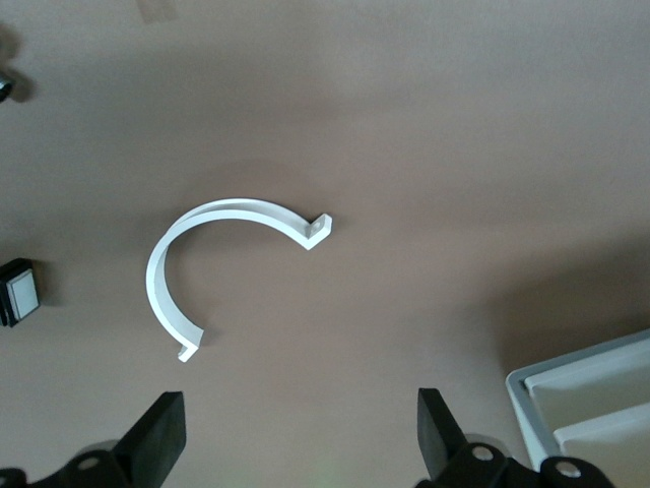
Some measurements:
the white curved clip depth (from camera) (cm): 33.8
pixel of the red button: no red button visible
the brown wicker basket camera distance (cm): not in the image
